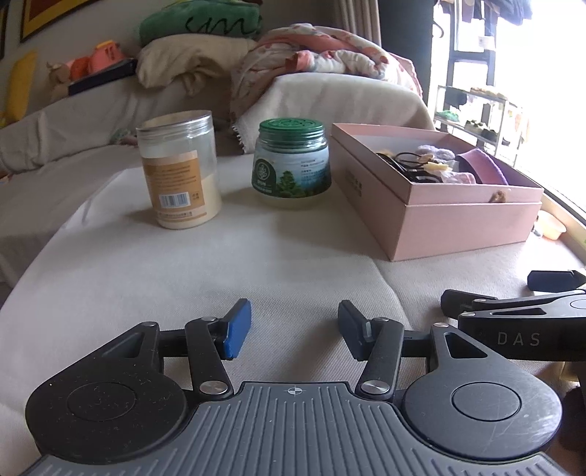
<question>Which way along the image's horizontal axis does the yellow cloth at pixel (x=192, y=56) need to go to meet the purple towel at pixel (x=473, y=161)? Reply with left or right.</question>
<answer>right</answer>
<question>Which direction on screen, down or up, brings the purple towel at pixel (x=473, y=161) to the yellow cloth at pixel (x=192, y=56)?</question>
<answer>up</answer>
<question>With the yellow cloth at pixel (x=192, y=56) as the destination, does the green-lidded jar travel closer to the camera or farther from the camera?</question>
<answer>farther</answer>
<question>For grasp planning: is the width of the green-lidded jar more than 4 cm?</question>
<answer>yes</answer>
<question>Vertical direction only, in the image: which way is the yellow cloth at pixel (x=192, y=56) from the green-lidded jar, up or down?</question>
<answer>up</answer>
<question>When the pink cardboard box at pixel (x=416, y=220) is the comparison point, does the yellow cloth at pixel (x=192, y=56) sit farther from the camera or closer to it?</question>
<answer>farther</answer>
<question>Looking at the picture, would you say the purple towel at pixel (x=473, y=161) is left or right of the green-lidded jar?</question>
<answer>right</answer>
<question>Toward the pink cardboard box at pixel (x=416, y=220): must the yellow cloth at pixel (x=192, y=56) shift left or right in the frame?</question>
<answer>right</answer>
